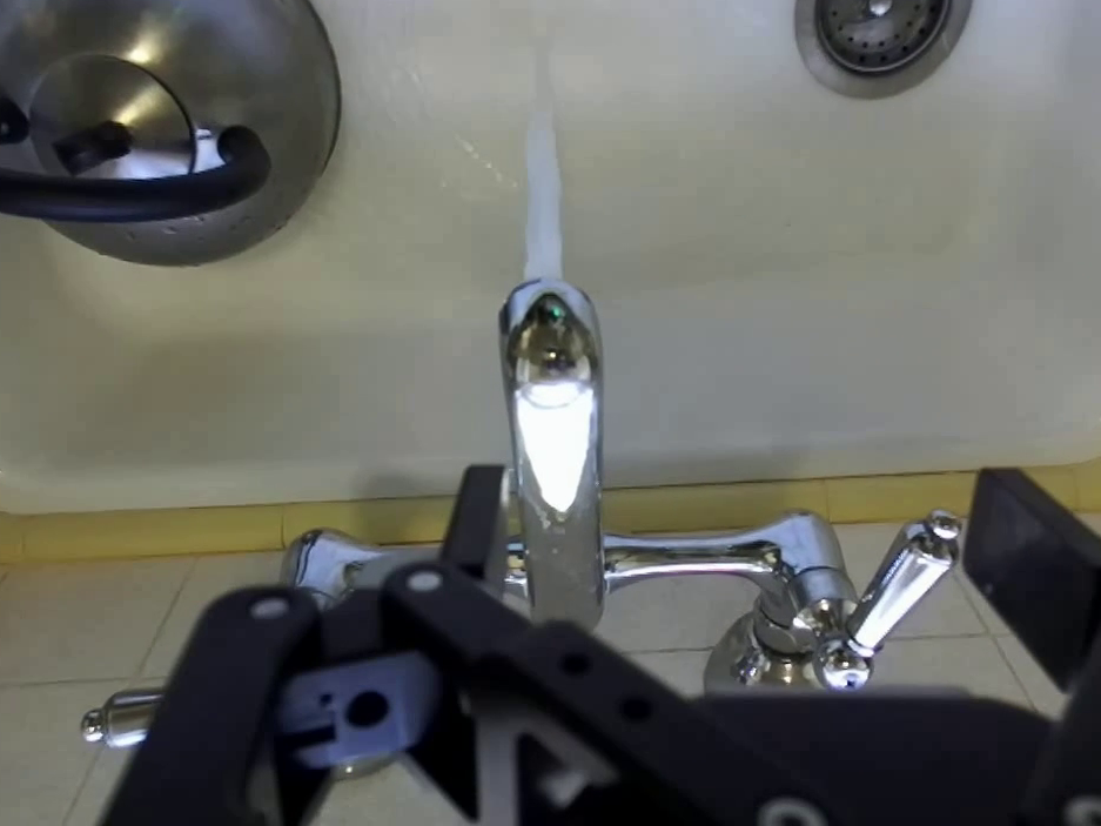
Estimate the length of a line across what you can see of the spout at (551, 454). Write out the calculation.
Actual span ≈ 2.6 cm
Opposite edges: (513, 456), (601, 452)
Apparent span = √((601 - 513)² + (456 - 452)²) = 88 px
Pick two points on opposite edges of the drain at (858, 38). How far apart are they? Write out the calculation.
Actual span ≈ 10.3 cm
Opposite edges: (797, 38), (957, 38)
Apparent span = 957 - 797 = 160 px
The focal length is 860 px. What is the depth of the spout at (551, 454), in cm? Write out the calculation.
Depth = focal length · actual span / apparent span = 860 · 2.6 / 88 = 25.4 cm
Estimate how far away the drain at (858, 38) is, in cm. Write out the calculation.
Depth = focal length · actual span / apparent span = 860 · 10.3 / 160 = 55.4 cm
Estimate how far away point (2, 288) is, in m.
0.532
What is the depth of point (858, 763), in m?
0.085
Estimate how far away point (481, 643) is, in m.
0.096
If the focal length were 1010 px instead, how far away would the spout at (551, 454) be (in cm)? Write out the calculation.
Depth = focal length · actual span / apparent span = 1010 · 2.6 / 88 = 29.8 cm
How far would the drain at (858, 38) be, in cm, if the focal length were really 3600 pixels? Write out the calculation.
Depth = focal length · actual span / apparent span = 3600 · 10.3 / 160 = 231.8 cm
